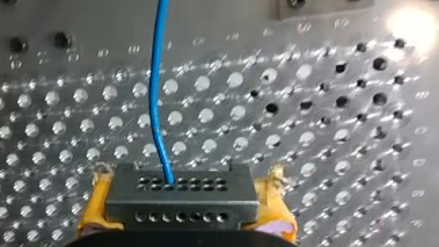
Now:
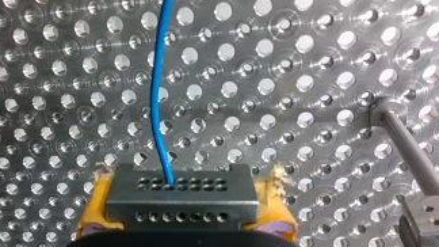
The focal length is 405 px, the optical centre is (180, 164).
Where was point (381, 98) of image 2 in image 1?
hidden
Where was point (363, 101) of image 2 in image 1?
hidden
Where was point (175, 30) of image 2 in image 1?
hidden
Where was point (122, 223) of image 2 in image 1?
on the gripper
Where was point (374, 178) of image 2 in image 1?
out of view
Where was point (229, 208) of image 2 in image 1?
moved
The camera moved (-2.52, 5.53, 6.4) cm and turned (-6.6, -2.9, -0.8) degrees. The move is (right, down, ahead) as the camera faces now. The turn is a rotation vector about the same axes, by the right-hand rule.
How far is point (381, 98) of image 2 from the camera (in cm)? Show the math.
Same point in image 1: hidden, so can't triangulate
Depth ~ 21.0 cm
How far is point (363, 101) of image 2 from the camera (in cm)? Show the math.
Same point in image 1: hidden, so can't triangulate
Depth ~ 21.3 cm
